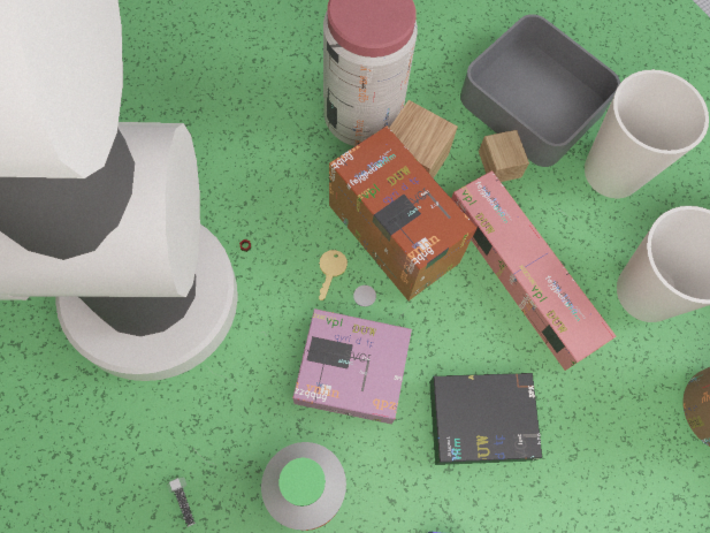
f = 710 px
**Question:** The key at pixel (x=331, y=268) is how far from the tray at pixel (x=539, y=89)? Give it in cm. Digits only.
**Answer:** 28.7

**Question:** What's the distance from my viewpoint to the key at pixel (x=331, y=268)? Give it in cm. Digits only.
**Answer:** 64.1

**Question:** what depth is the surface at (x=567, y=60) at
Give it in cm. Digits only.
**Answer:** 71.8

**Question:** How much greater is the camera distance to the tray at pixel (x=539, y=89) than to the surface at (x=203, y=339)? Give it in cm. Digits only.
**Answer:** 13.8

